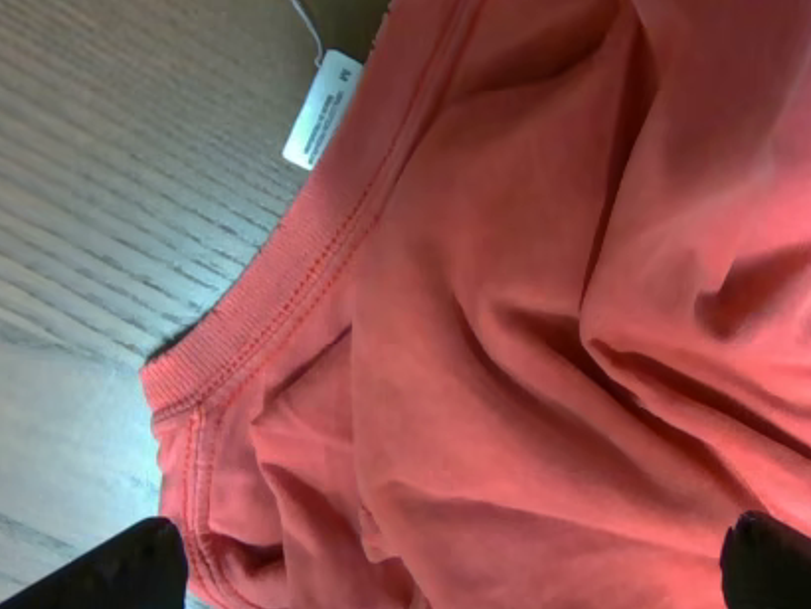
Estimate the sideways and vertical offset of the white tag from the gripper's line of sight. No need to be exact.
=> Left by 32mm, up by 54mm.
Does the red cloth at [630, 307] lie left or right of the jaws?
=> Right.
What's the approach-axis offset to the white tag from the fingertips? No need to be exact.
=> ~114mm.
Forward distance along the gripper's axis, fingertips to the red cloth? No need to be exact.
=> ~92mm.
